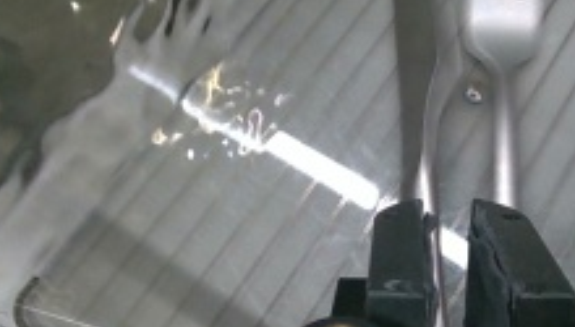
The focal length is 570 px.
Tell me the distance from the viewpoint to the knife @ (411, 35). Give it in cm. ~18.2 centimeters
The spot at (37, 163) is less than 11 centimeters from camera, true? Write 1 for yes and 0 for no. 0
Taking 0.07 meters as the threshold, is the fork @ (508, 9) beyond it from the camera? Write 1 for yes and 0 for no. 1
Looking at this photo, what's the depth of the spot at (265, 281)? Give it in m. ~0.159 meters
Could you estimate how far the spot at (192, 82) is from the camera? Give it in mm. ~182 millimeters
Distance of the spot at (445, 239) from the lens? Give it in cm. ~15.6 centimeters
